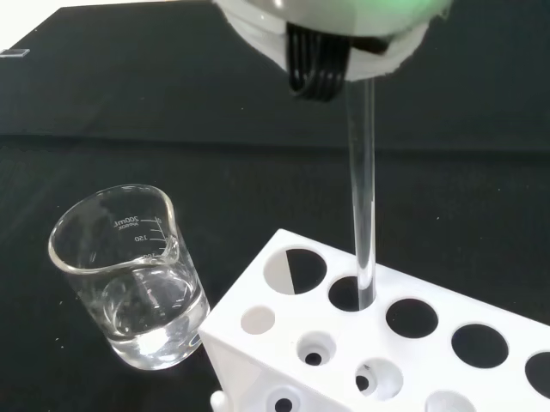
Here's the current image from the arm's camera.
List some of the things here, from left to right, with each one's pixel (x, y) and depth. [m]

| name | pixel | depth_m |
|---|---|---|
| glass beaker | [122, 250] | 0.335 |
| white test tube rack | [421, 346] | 0.215 |

